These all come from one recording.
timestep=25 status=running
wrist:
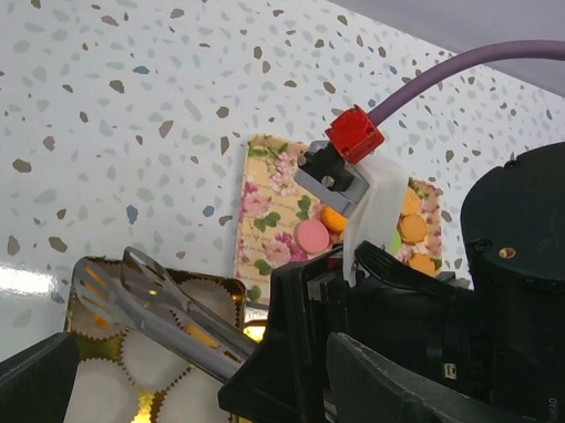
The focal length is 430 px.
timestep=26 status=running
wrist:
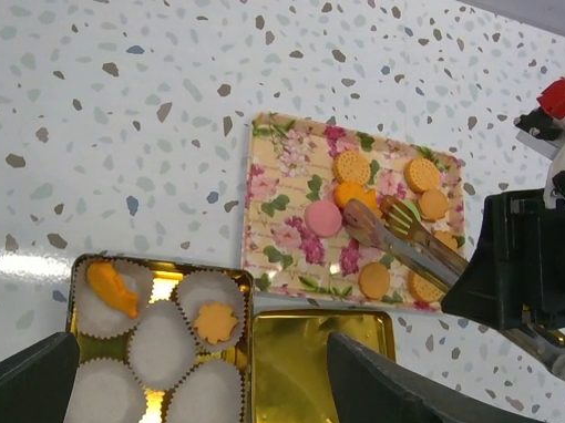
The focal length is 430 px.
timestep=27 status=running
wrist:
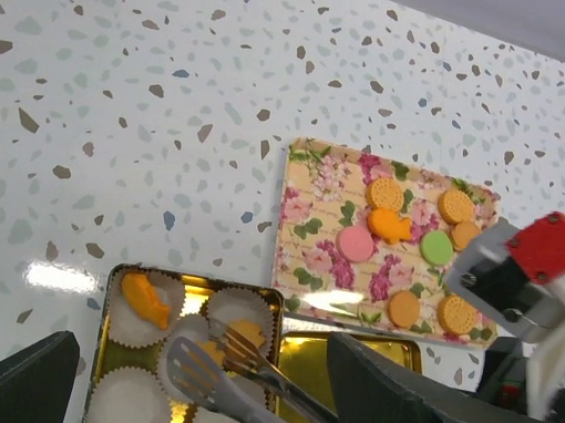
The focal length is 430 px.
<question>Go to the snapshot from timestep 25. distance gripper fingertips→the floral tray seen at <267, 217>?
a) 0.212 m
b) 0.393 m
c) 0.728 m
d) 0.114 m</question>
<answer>b</answer>
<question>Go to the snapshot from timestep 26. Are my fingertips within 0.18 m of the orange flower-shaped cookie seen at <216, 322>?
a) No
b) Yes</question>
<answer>a</answer>
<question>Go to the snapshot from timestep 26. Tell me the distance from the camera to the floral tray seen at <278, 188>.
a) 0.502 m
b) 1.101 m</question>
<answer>a</answer>
